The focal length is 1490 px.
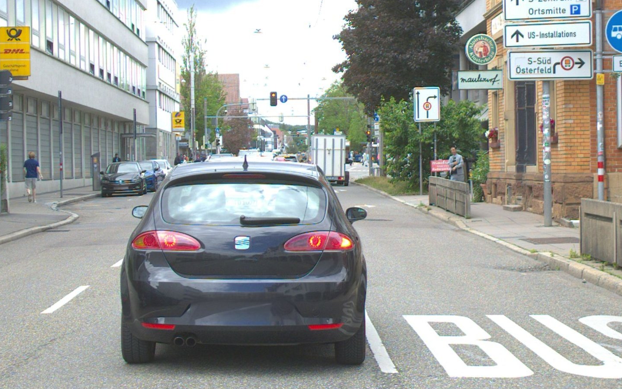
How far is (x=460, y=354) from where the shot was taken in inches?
463

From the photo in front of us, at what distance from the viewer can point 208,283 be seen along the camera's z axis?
382 inches

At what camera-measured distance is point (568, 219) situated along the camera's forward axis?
1222 inches

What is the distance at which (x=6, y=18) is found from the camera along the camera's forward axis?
4891cm

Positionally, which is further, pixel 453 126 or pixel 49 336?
pixel 453 126

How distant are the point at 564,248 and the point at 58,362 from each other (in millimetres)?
14622

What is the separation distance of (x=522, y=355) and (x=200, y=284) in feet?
10.3

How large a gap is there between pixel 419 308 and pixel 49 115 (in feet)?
160

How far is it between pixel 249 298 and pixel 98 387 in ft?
4.19

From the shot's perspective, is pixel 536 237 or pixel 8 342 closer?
pixel 8 342

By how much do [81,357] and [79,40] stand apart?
179ft

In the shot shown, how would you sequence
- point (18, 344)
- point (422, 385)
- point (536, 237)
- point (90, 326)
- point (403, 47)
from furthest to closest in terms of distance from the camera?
point (403, 47) > point (536, 237) > point (90, 326) > point (18, 344) > point (422, 385)

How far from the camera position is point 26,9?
172 feet

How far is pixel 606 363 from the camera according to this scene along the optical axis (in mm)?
11320

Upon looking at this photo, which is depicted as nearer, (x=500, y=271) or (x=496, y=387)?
(x=496, y=387)

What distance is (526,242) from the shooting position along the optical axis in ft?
85.7

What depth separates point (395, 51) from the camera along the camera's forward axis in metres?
58.7

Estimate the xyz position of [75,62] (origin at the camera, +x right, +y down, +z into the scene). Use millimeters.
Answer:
(-9934, -5526, 62574)

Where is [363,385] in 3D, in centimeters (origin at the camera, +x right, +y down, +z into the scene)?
(35, 128, 1004)

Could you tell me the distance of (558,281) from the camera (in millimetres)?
18769

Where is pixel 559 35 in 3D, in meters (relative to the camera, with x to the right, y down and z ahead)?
(4.95, -3.15, 29.61)

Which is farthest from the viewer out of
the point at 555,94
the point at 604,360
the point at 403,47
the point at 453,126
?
the point at 403,47

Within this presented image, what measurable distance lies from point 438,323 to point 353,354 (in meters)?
3.91
